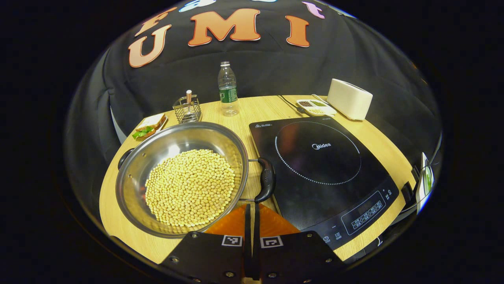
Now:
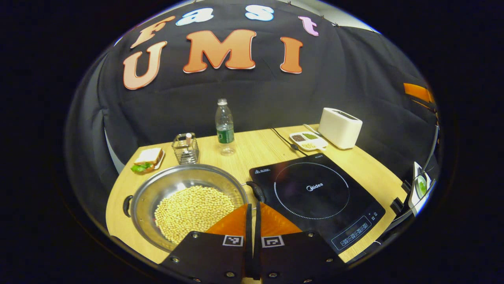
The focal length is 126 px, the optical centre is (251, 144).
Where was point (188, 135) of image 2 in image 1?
[188, 91]
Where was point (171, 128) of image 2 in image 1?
[176, 98]
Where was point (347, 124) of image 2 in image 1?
[357, 95]
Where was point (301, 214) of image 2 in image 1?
[306, 176]
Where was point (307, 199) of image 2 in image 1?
[313, 158]
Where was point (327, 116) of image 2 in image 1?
[336, 86]
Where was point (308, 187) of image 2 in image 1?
[314, 146]
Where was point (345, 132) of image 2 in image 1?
[354, 102]
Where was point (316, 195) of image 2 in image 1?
[324, 155]
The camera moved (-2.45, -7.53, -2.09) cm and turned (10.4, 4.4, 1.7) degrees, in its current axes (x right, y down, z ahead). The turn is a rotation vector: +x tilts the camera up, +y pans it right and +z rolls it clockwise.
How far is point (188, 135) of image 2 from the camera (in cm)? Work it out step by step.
Match in image 1: (188, 91)
Lens distortion: too large to triangulate
Depth ≈ 32.6 cm
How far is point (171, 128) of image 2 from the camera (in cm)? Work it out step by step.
Match in image 1: (176, 98)
Lens distortion: too large to triangulate
Depth ≈ 63.1 cm
